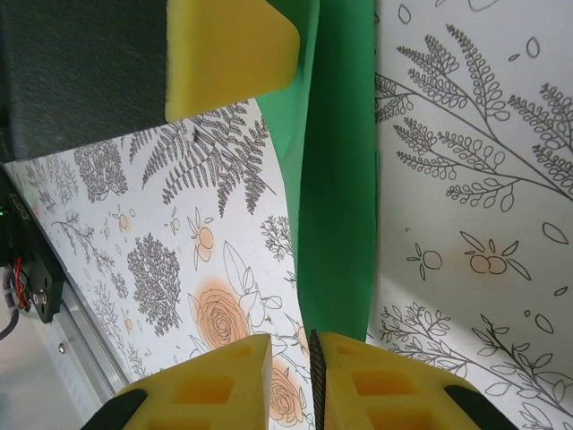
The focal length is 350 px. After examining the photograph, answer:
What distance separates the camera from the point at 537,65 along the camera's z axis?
3.22 inches

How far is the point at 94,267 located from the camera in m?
0.258

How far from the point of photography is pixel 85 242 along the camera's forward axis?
0.262 metres

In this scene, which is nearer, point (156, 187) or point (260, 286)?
point (260, 286)

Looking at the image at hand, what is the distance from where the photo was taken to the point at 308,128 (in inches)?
4.59

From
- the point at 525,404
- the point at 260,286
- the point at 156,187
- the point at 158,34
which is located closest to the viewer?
the point at 158,34

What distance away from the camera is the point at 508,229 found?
0.090m

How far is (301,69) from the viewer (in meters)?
0.105

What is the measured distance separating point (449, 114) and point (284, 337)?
0.344 ft

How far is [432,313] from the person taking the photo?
0.106 meters

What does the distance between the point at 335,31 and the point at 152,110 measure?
0.210 feet

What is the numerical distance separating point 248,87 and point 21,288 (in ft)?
1.241

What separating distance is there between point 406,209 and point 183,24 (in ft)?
0.253

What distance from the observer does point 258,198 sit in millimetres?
144

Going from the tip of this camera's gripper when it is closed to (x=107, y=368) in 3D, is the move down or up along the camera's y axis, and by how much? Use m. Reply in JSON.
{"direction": "down", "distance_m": 0.086}

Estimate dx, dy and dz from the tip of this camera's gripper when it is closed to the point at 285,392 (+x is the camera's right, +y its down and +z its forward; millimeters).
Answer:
(-3, 42, 58)

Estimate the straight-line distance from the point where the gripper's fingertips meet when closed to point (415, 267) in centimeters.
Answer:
4.5

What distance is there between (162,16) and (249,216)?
92 millimetres

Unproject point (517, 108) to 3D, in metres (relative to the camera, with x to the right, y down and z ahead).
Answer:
(0.056, -0.026, 0.086)

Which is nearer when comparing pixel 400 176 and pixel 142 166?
pixel 400 176

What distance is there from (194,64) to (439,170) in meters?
0.070

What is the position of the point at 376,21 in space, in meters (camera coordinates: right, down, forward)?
(0.026, -0.058, 0.104)

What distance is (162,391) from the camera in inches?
2.44

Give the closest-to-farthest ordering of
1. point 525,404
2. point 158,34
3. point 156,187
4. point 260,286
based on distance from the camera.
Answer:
1. point 158,34
2. point 525,404
3. point 260,286
4. point 156,187

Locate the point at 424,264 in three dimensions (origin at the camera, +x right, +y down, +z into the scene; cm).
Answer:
(4.1, 1.5, 10.6)

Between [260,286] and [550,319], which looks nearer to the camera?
[550,319]

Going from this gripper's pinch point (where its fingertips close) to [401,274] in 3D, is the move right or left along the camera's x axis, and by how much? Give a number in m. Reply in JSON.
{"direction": "right", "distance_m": 0.034}
